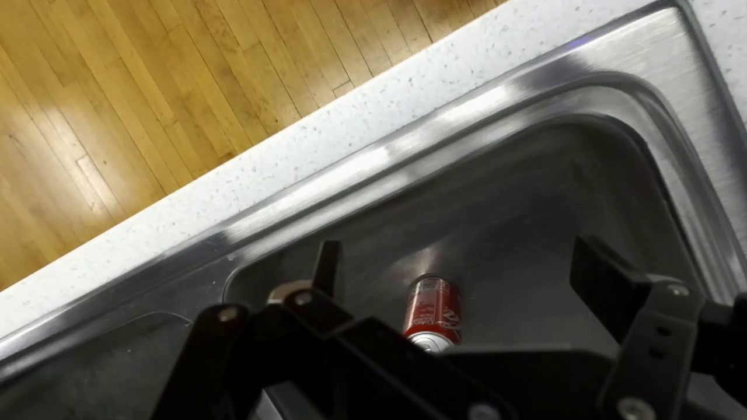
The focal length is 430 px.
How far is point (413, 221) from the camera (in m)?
0.448
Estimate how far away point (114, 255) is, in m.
0.376
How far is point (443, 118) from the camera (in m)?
0.289
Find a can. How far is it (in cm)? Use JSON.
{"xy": [432, 328], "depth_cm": 37.1}
